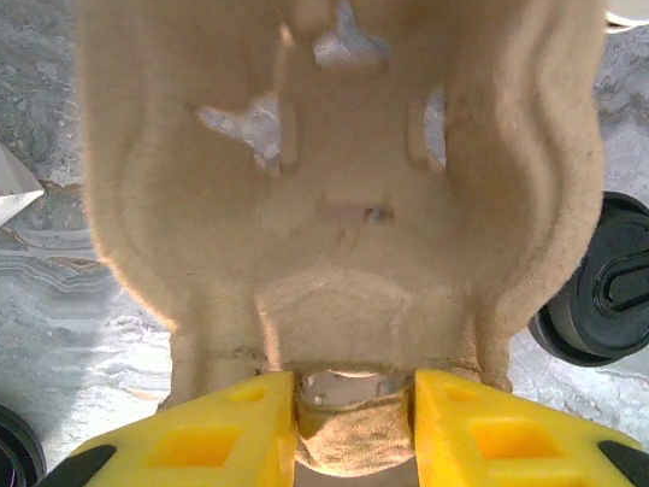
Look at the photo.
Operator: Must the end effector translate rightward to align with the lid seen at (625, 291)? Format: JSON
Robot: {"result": true}
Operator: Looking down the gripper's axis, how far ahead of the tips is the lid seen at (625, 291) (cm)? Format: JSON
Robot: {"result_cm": 11.9}
